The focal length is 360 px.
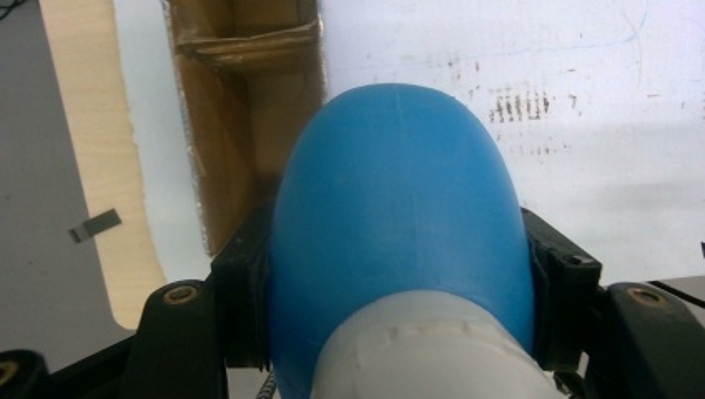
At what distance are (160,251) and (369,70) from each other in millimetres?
341

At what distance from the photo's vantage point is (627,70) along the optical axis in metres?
0.422

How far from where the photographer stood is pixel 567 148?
436mm

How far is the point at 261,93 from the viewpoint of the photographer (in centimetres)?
40.8

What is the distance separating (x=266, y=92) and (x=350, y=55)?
10.3 cm

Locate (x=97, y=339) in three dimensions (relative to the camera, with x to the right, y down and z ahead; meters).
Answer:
(-0.840, 0.460, 1.176)

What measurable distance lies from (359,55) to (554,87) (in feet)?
0.761

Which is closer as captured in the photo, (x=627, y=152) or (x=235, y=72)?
(x=235, y=72)

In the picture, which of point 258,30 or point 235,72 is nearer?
point 235,72

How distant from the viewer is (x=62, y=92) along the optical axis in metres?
0.421

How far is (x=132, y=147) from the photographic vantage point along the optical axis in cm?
43.2

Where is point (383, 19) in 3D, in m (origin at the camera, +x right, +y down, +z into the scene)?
(0.034, -0.203, 0.403)

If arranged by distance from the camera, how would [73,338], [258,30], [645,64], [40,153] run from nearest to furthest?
[258,30], [645,64], [40,153], [73,338]

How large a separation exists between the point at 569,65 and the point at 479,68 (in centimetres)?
10.7

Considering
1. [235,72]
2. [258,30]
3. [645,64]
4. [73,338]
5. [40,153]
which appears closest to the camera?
[235,72]

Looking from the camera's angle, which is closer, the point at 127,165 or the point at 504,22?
the point at 504,22

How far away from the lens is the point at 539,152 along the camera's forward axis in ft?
1.428

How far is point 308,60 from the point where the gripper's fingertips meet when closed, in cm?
27.7

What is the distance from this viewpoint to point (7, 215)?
1099 millimetres

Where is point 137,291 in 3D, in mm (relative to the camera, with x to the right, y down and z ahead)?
(-281, 120, 468)

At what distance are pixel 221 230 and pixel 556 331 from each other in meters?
0.272

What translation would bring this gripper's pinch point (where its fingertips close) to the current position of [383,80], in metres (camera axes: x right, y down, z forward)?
(0.025, -0.144, 0.300)

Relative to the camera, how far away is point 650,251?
0.464 metres

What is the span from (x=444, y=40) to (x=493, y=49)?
57 mm

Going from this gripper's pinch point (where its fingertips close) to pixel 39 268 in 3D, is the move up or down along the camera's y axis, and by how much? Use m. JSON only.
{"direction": "down", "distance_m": 0.208}

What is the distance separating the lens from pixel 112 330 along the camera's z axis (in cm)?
117.1

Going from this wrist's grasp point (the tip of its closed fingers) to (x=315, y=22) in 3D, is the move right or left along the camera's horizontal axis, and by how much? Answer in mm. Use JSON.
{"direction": "left", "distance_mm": 35}
